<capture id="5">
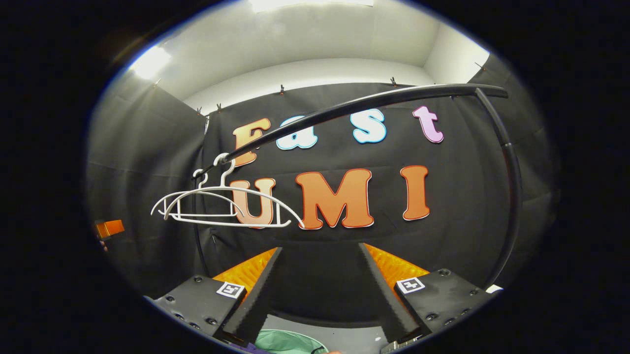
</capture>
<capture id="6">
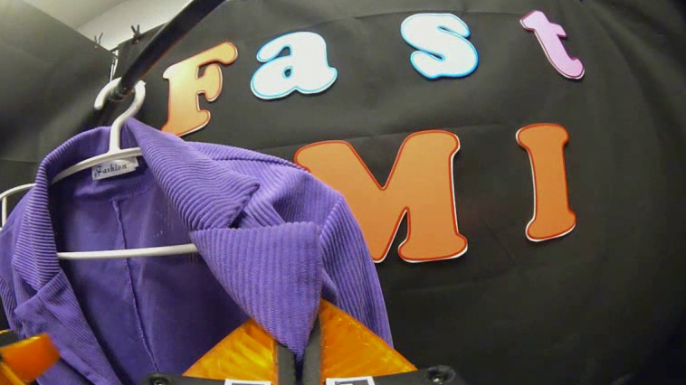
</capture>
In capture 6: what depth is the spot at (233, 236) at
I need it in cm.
11.6
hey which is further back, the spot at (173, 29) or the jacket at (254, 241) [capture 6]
spot at (173, 29)
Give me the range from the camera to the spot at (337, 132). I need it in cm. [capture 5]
77.7
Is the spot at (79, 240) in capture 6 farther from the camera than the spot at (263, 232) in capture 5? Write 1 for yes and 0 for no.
0
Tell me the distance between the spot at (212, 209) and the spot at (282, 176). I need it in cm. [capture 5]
55.6
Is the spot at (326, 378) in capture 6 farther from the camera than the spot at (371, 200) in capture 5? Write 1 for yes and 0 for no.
0
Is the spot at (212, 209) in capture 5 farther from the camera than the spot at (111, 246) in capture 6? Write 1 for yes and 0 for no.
1
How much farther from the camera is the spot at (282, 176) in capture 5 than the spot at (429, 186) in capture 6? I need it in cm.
18.5
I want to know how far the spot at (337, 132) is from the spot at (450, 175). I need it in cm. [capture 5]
67.3
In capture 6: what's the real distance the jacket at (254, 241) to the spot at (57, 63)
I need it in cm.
137.3
